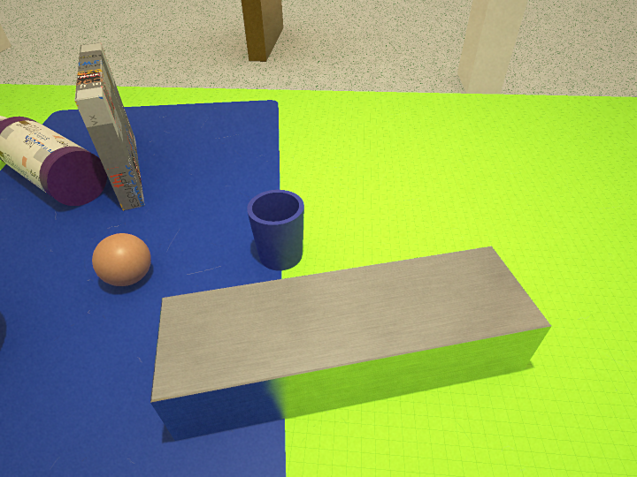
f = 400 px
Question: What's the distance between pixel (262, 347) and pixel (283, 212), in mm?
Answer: 145 millimetres

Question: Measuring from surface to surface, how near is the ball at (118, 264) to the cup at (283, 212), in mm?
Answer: 85 millimetres

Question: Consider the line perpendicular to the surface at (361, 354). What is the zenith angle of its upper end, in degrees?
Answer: 0 deg

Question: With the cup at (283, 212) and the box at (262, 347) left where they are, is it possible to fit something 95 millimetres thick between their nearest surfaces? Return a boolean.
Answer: false

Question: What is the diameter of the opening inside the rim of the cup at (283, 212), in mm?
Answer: 37 millimetres

